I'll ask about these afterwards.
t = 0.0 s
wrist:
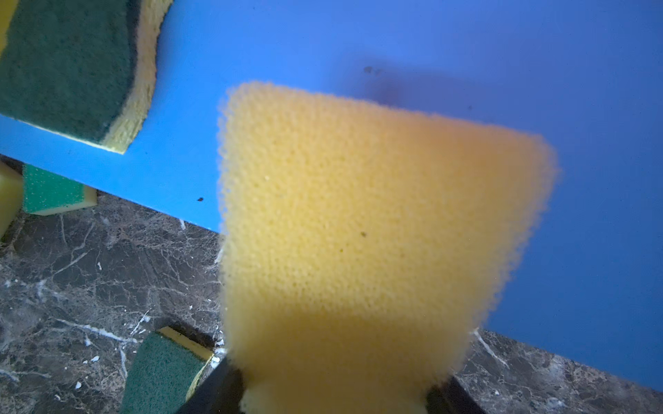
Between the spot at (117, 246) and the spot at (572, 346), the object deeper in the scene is the spot at (117, 246).
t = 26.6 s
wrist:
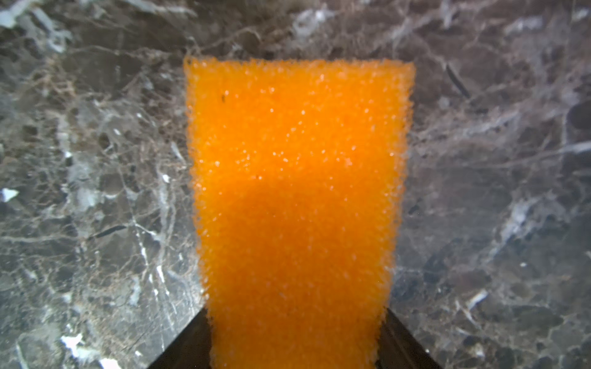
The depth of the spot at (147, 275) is 4.2 inches.
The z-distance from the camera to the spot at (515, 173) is 3.6 inches.
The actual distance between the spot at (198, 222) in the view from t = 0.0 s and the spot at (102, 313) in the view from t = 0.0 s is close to 10.3 inches.
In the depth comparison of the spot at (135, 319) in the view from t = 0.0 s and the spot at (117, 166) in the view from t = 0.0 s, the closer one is the spot at (117, 166) in the view from t = 0.0 s.
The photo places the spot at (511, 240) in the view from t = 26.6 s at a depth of 3.8 inches.
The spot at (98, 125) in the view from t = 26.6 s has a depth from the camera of 3.9 inches.
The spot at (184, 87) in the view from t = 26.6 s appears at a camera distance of 3.7 inches.
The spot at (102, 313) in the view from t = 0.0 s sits 10.6 inches from the camera.
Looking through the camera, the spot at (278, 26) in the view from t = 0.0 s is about 5.4 inches away.
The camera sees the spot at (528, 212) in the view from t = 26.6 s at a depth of 3.7 inches.
